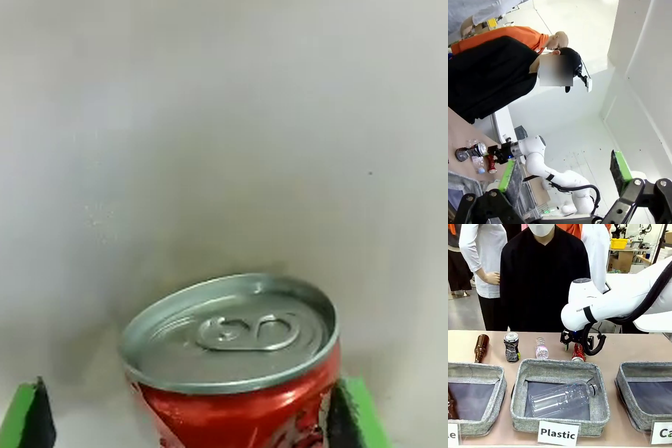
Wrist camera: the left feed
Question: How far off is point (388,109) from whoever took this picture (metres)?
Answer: 0.136

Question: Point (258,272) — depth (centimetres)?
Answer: 14.5

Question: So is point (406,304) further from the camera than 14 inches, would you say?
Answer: no

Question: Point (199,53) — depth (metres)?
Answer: 0.129

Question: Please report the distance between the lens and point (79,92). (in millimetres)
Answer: 129

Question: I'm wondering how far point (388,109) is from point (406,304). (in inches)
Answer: 2.3

